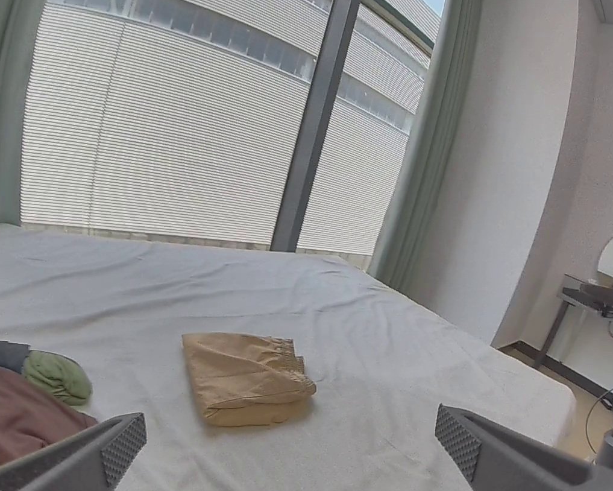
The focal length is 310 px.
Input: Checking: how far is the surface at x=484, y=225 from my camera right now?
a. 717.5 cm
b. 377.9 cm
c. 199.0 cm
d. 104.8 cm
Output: c
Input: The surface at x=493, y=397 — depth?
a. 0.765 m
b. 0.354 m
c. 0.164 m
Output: a
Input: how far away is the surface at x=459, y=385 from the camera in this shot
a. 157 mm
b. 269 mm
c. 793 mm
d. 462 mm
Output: c
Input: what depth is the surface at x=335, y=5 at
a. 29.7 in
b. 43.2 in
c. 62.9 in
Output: c
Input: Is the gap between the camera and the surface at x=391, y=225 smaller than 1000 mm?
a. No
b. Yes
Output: a
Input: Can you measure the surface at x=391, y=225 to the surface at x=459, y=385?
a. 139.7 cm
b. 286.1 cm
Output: a
